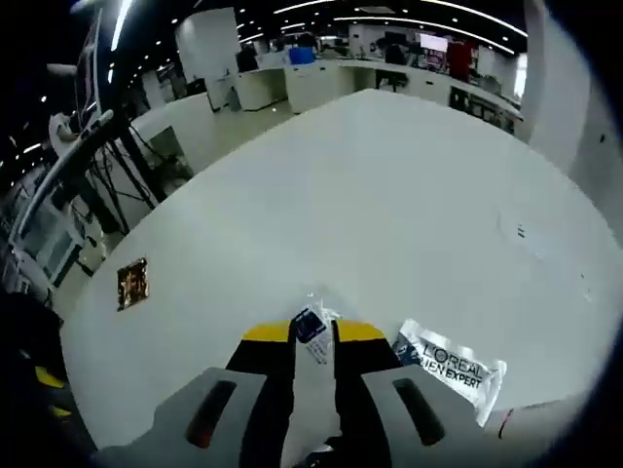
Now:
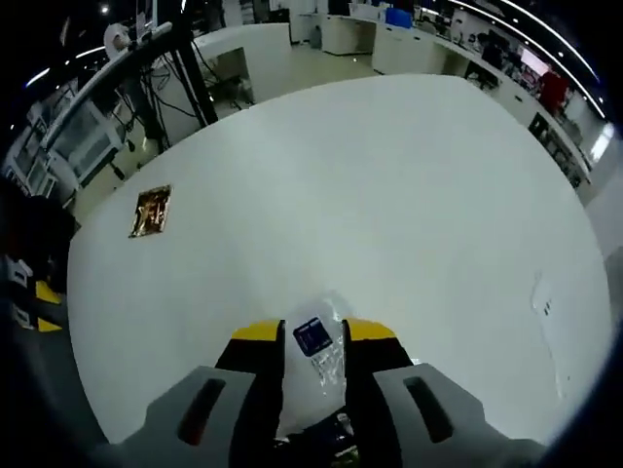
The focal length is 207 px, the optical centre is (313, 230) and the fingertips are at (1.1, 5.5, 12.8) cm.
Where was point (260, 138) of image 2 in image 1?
[214, 199]
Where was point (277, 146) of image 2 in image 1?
[231, 201]
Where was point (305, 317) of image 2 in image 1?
[297, 309]
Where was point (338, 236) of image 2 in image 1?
[306, 249]
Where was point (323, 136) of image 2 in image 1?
[266, 183]
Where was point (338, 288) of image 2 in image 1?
[324, 283]
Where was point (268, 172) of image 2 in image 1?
[229, 223]
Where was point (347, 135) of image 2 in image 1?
[285, 175]
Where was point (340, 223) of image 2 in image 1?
[305, 240]
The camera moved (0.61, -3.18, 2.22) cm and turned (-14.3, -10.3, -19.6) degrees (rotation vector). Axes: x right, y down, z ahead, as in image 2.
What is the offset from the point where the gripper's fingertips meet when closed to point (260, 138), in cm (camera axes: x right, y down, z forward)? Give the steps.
Same point in image 1: (214, 199)
Lens distortion: too large to triangulate
Depth ~ 23.0 cm
Right of the camera ~ -6.5 cm
Down from the camera ~ -11.2 cm
From the fingertips = (right, down, depth) - fingertips = (-6.5, -11.2, 23.0) - (1.1, 5.5, 12.8) = (-7.6, -16.7, 10.2) cm
Between the fingers? no
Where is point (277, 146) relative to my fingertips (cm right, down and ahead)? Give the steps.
Same point in image 1: (231, 201)
Lens distortion: too large to triangulate
Depth ~ 22.1 cm
Right of the camera ~ -4.1 cm
Down from the camera ~ -9.6 cm
From the fingertips = (right, down, depth) - fingertips = (-4.1, -9.6, 22.1) - (1.1, 5.5, 12.8) = (-5.2, -15.1, 9.3) cm
Between the fingers? no
